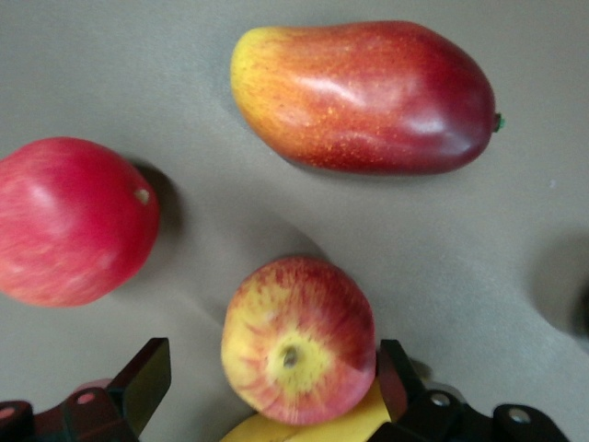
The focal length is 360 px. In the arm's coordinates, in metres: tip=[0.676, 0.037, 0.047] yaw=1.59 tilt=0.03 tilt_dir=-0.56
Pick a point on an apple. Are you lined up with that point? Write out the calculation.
Apple: pixel (296, 340)
Spot straight below the gripper: (275, 359)
Offset right in the picture ≈ 0.011 m
Offset up in the picture ≈ 0.016 m
Picture right, in the arm's axes = (cos(yaw), sin(yaw)) = (cos(1.59), sin(1.59)) = (-0.019, 1.000)
Picture up, in the arm's axes = (-sin(yaw), cos(yaw)) = (-1.000, -0.019)
Move = offset right * picture right + offset up * picture up = 0.011 * (-0.019, 1.000) + 0.016 * (-1.000, -0.019) = (-0.016, 0.011) m
Goal = tip + move = (0.676, 0.037) + (-0.016, 0.011) = (0.660, 0.048) m
Length of the move = sqrt((-0.016)^2 + 0.011^2) = 0.019 m
Lined up (within 0.02 m)? 0.019 < 0.02, so yes
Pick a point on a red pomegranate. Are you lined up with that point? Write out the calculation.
Red pomegranate: pixel (70, 222)
Spot straight below the gripper: (275, 359)
Offset right in the picture ≈ -0.077 m
Offset up in the picture ≈ 0.067 m
Picture right, in the arm's axes = (cos(yaw), sin(yaw)) = (cos(1.59), sin(1.59)) = (-0.019, 1.000)
Picture up, in the arm's axes = (-sin(yaw), cos(yaw)) = (-1.000, -0.019)
Move = offset right * picture right + offset up * picture up = -0.077 * (-0.019, 1.000) + 0.067 * (-1.000, -0.019) = (-0.066, -0.078) m
Goal = tip + move = (0.676, 0.037) + (-0.066, -0.078) = (0.610, -0.041) m
Length of the move = sqrt((-0.066)^2 + (-0.078)^2) = 0.102 m
Lined up (within 0.02 m)? 0.102 >= 0.02, so no
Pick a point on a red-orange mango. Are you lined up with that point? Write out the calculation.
Red-orange mango: pixel (363, 96)
Spot straight below the gripper: (275, 359)
Offset right in the picture ≈ 0.040 m
Offset up in the picture ≈ 0.114 m
Picture right, in the arm's axes = (cos(yaw), sin(yaw)) = (cos(1.59), sin(1.59)) = (-0.019, 1.000)
Picture up, in the arm's axes = (-sin(yaw), cos(yaw)) = (-1.000, -0.019)
Move = offset right * picture right + offset up * picture up = 0.040 * (-0.019, 1.000) + 0.114 * (-1.000, -0.019) = (-0.115, 0.038) m
Goal = tip + move = (0.676, 0.037) + (-0.115, 0.038) = (0.561, 0.075) m
Length of the move = sqrt((-0.115)^2 + 0.038^2) = 0.121 m
Lined up (within 0.02 m)? 0.121 >= 0.02, so no
